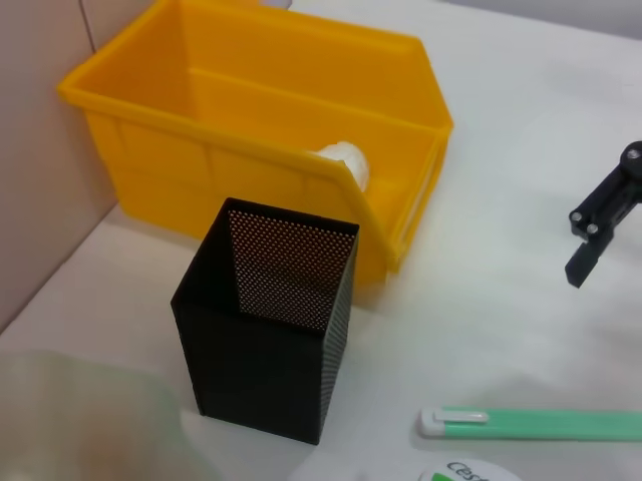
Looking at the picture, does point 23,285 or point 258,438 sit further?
point 23,285

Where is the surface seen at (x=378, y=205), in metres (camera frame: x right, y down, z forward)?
(0.050, -0.029, 0.469)

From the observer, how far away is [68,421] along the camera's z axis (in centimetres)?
31.6

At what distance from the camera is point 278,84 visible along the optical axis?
461 mm

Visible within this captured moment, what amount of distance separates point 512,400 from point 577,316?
0.274 feet

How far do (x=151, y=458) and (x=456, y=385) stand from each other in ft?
0.592

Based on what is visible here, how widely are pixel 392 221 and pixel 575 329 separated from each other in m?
0.143

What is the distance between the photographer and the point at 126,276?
0.422 meters

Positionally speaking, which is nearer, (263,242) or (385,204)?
(263,242)

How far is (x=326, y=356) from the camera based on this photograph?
28.2 cm

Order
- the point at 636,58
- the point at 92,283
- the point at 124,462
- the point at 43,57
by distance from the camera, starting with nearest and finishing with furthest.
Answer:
1. the point at 124,462
2. the point at 43,57
3. the point at 92,283
4. the point at 636,58

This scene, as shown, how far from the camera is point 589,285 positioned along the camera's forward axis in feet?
1.392

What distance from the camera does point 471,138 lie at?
1.740 feet

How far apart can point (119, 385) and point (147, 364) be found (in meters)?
0.065

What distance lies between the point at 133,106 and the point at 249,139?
7.2 cm

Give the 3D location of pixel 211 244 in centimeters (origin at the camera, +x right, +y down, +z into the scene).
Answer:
(-5.1, 0.0, 30.1)

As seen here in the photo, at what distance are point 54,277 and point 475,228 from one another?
0.302m

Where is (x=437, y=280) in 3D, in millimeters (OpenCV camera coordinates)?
(86, 26, 425)

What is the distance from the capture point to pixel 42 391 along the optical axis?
1.029ft

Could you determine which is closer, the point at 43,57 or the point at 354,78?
the point at 43,57

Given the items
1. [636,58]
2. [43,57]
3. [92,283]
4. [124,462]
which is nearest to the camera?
[124,462]

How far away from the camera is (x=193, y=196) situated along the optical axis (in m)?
0.400

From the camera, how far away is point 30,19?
1.110 feet
